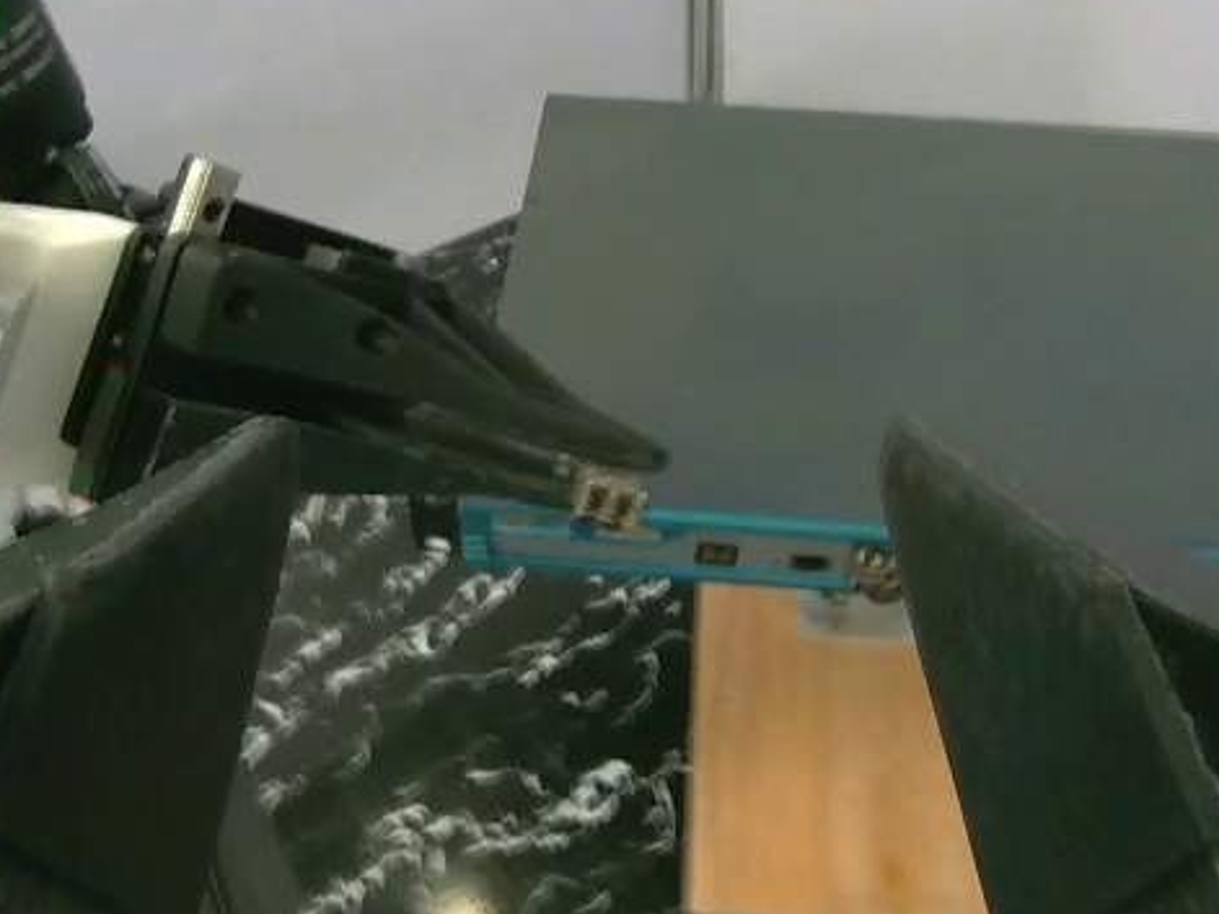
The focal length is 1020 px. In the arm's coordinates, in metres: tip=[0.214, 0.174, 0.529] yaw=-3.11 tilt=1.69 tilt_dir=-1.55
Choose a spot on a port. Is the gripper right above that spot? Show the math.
Port: pixel (707, 555)
Going straight down, the gripper lands at: (620, 881)
Gap right in the image ≈ 0.035 m
Gap up in the image ≈ 0.124 m
Image right, in the arm's axes = (cos(yaw), sin(yaw)) = (cos(-3.11), sin(-3.11)) = (-1.000, -0.032)
Image up, in the arm's axes = (-sin(yaw), cos(yaw)) = (0.032, -1.000)
Move = gap right × image right + gap up × image up = 0.035 × (-1.000, -0.032) + 0.124 × (0.032, -1.000) = (-0.031, -0.125) m
Goal = tip + move = (0.214, 0.174) + (-0.031, -0.125) = (0.183, 0.049) m
Distance to move = √((-0.031)² + (-0.125)²) = 0.129 m
Lined up (within 0.02 m)? 0.129 ≥ 0.02, so no
